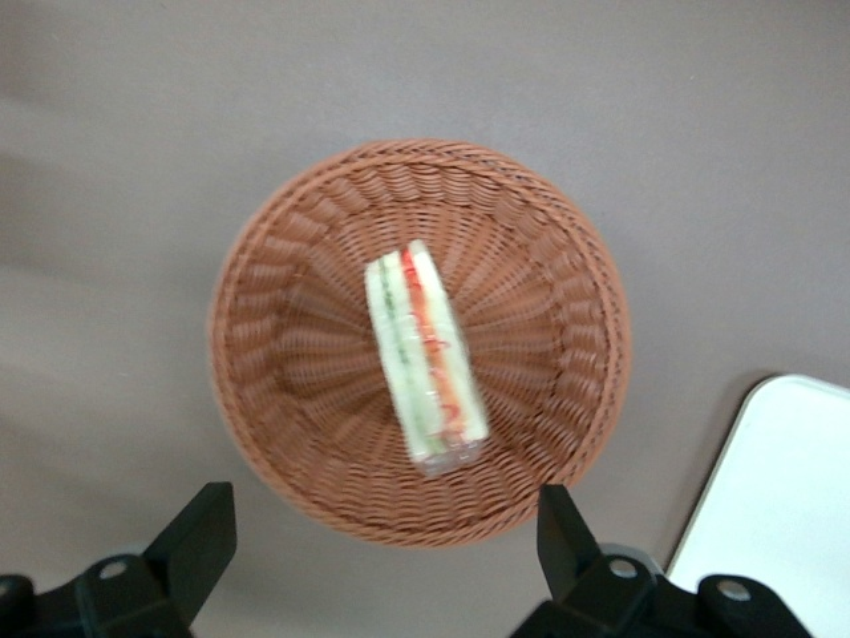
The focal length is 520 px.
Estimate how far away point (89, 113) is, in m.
0.384
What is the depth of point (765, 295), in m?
0.402
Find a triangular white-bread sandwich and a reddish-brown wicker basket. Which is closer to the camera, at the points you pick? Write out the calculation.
Triangular white-bread sandwich: at (438, 404), depth ≈ 30.0 cm
Reddish-brown wicker basket: at (526, 269), depth ≈ 38.8 cm
Comparison: 30.0 < 38.8
Closer: triangular white-bread sandwich
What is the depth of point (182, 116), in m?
0.383
